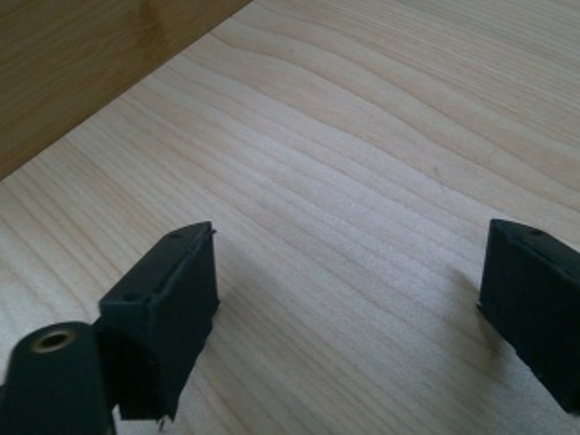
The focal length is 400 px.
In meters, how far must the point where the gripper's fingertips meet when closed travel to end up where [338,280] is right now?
0.01

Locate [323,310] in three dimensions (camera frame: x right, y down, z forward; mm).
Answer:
(9, 24, 102)

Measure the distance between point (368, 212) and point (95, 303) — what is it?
7.9cm

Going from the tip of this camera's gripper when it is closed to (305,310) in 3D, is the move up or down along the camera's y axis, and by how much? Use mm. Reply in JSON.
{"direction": "down", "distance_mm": 18}

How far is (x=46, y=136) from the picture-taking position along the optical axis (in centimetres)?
13.3

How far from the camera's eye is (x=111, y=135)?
0.14 meters

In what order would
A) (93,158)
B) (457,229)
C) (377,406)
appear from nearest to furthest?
(377,406)
(457,229)
(93,158)

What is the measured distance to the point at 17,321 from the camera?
4.16 inches

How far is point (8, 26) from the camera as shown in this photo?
0.356 feet

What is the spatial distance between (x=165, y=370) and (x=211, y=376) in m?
0.03

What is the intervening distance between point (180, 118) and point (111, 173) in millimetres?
29

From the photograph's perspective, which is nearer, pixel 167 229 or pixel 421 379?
pixel 421 379

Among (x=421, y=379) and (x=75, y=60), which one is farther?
(x=75, y=60)

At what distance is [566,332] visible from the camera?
0.06m

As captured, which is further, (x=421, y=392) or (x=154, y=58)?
(x=154, y=58)

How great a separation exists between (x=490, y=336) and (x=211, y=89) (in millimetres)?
120

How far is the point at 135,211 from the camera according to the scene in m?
0.12

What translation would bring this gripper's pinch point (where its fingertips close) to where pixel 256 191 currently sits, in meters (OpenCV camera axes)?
(-0.026, -0.014, 0.010)

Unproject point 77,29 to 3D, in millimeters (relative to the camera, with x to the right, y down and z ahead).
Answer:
(-64, -57, 122)

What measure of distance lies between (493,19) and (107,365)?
0.18 meters

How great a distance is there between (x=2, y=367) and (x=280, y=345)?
68 millimetres

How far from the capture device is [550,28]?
153 mm

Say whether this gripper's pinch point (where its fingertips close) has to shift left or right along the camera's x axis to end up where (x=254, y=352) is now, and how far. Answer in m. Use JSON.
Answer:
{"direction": "left", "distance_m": 0.025}

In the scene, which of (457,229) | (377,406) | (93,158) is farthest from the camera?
(93,158)

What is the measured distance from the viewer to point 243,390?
94mm

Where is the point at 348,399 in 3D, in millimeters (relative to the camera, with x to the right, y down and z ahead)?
(14, 42, 91)

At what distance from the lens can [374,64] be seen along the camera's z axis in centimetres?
14.7
